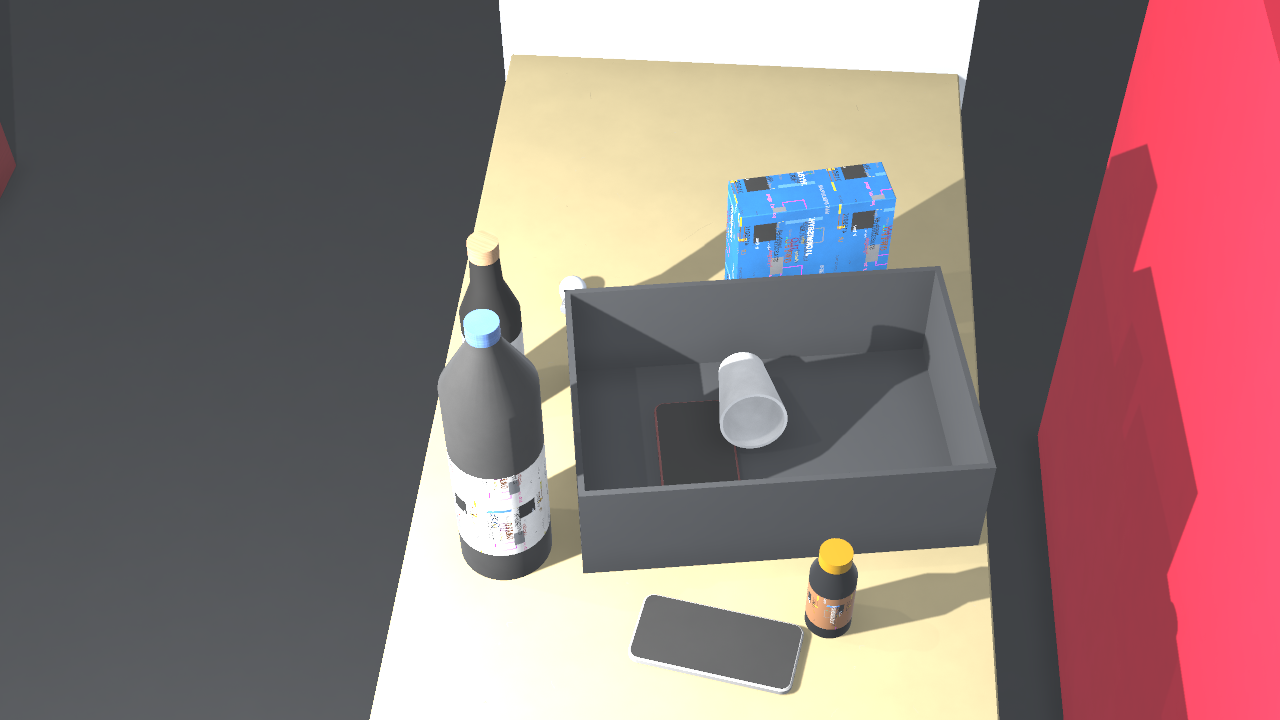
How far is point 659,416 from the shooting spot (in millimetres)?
1744

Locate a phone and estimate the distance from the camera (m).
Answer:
(716, 644), 1.566 m

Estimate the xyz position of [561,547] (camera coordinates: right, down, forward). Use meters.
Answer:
(-0.075, 0.180, 1.650)

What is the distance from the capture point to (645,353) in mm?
1785

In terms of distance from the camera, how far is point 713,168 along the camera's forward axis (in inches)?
79.19

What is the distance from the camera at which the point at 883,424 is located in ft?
5.726

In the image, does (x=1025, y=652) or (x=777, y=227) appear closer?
(x=777, y=227)

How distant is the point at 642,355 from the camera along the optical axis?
5.863 ft

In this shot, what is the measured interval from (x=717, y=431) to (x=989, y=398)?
107.9 cm

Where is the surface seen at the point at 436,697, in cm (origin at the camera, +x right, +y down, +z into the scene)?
(-18.3, 30.3, 154.2)

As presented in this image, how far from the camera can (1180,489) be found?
1771mm

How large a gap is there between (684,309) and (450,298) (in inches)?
46.31

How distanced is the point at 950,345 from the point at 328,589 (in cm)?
114.4

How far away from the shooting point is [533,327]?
1.844 metres

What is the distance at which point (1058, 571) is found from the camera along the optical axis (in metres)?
2.416

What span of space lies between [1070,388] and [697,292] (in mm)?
878

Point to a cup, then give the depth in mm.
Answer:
[750,412], 1748 mm

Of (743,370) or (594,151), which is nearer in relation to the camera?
(743,370)
